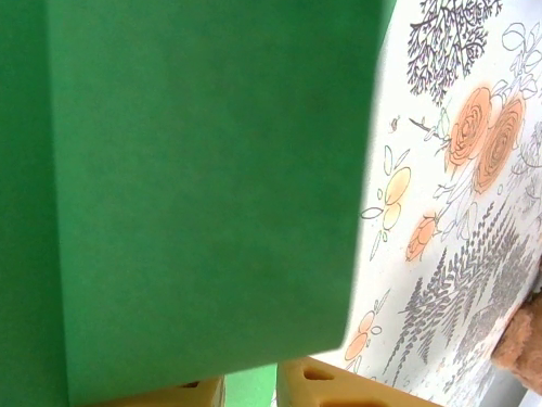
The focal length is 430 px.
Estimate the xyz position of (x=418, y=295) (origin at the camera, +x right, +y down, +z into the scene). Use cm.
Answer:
(6.1, 3.8, 18.0)

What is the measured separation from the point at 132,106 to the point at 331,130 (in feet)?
0.10

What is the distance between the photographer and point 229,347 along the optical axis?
72 mm

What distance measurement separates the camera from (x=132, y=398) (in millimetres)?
69

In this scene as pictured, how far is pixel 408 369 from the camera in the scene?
0.22 m

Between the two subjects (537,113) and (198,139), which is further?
(537,113)

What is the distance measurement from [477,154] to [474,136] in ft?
0.04

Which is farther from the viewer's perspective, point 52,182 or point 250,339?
point 250,339

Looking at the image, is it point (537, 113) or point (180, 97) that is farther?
point (537, 113)

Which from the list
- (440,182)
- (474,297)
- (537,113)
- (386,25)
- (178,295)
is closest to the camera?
(178,295)

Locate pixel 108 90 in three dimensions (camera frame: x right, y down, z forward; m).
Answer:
(-0.019, -0.013, 0.050)

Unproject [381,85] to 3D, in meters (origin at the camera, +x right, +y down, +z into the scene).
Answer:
(0.024, -0.026, 0.096)

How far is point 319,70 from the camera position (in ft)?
0.21

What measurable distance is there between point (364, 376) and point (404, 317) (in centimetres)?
2.9

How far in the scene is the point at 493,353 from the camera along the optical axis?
449 mm

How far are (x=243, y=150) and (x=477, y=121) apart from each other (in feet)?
0.38

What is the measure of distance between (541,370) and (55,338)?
1.659ft

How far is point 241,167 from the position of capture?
0.06 metres

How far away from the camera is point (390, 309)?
0.16m

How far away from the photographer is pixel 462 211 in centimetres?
17.7

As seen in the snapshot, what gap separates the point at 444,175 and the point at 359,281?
1.91 inches

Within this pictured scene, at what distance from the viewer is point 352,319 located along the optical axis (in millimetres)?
137

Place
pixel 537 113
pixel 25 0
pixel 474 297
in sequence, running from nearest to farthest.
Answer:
pixel 25 0, pixel 537 113, pixel 474 297
